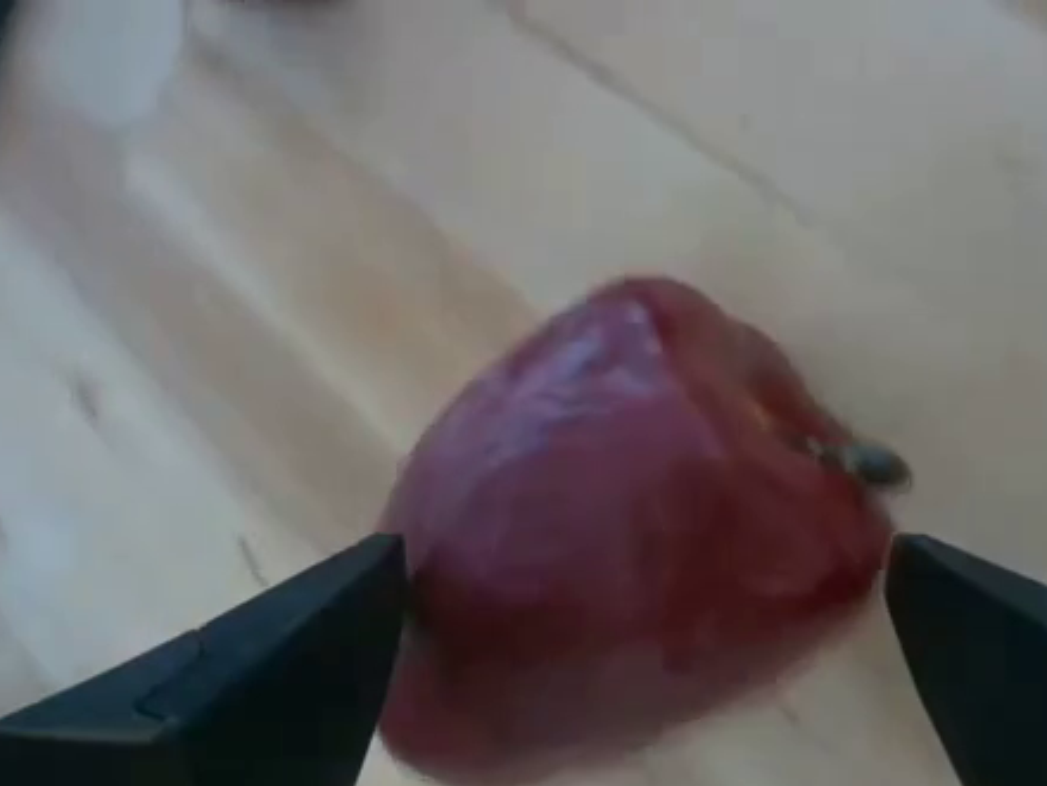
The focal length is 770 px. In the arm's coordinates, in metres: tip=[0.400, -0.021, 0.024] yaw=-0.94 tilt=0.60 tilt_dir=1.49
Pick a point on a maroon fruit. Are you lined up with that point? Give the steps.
Maroon fruit: pixel (635, 523)
Going straight down, the gripper lands at: (662, 569)
Error right in the picture ~ 0.002 m
Error up in the picture ~ 0.007 m
Picture right, in the arm's axes = (cos(yaw), sin(yaw)) = (cos(-0.94), sin(-0.94)) = (0.590, -0.808)
Picture up, in the arm's axes = (-sin(yaw), cos(yaw)) = (0.808, 0.590)
Move = error right * picture right + error up * picture up = 0.002 * (0.590, -0.808) + 0.007 * (0.808, 0.590) = (0.007, 0.003) m
Target = tip + move = (0.400, -0.021) + (0.007, 0.003) = (0.407, -0.018) m
Length of the move = sqrt(0.007**2 + 0.003**2) = 0.008 m
Lined up (within 0.02 m)? 0.008 < 0.02, so yes
